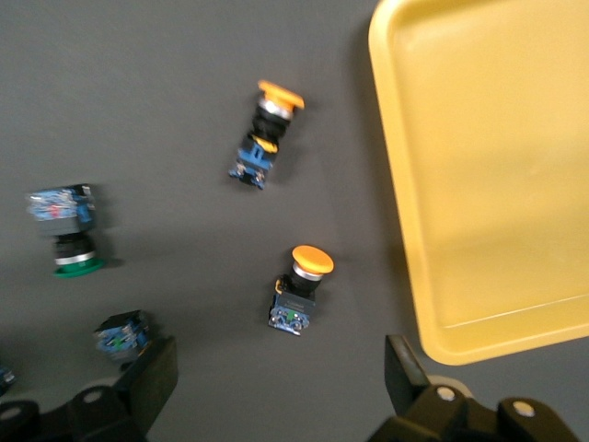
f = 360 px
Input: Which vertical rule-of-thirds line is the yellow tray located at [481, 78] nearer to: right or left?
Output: right
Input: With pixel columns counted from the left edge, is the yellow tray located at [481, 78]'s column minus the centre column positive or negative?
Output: positive
